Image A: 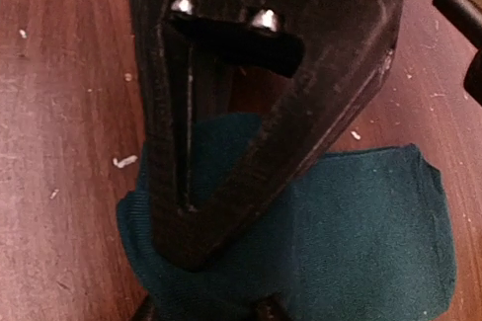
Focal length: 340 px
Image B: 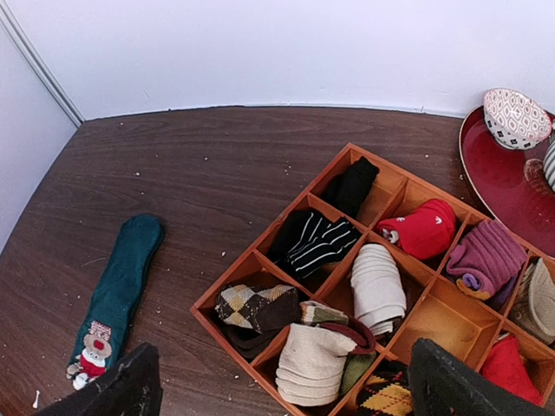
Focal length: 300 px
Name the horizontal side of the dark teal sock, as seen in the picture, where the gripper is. right
